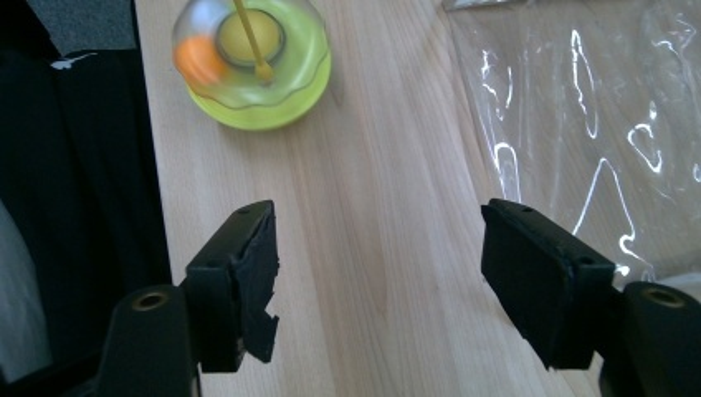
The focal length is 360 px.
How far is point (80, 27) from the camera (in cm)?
85.8
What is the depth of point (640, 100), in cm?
28.4
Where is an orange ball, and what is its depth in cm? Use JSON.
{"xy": [200, 65], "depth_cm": 19.0}
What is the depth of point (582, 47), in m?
0.29
